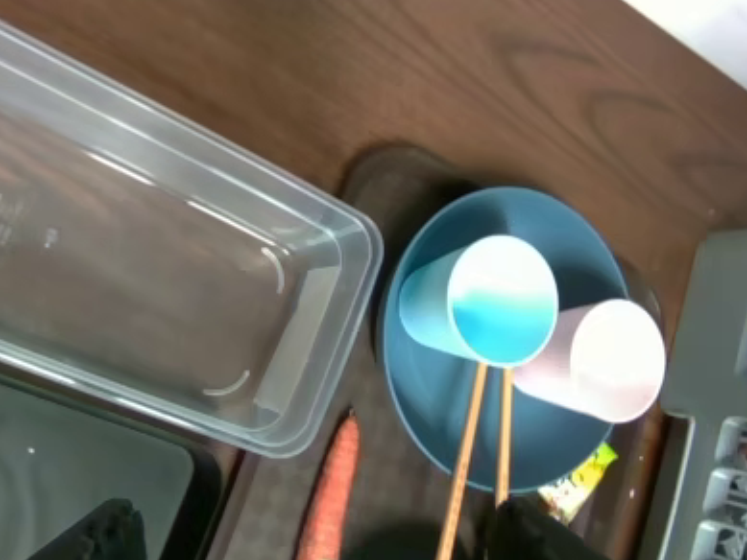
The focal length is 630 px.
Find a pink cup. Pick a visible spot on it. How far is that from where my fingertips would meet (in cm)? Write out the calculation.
Where the fingertips would meet: pixel (305, 530), depth ≈ 9.5 cm
Pink cup: pixel (596, 374), depth ≈ 40.6 cm
Ahead = object depth − fingertip depth = 40.6 − 9.5 = 31.1 cm
Right of the fingertips ≈ 18.7 cm
Down from the fingertips ≈ 0.9 cm
Total distance = √(ahead² + right² + down²) = √(31.1² + 18.7² + 0.9²) = 36.3 cm
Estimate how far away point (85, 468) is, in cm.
36.3
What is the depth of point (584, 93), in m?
0.512
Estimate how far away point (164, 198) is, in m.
0.388
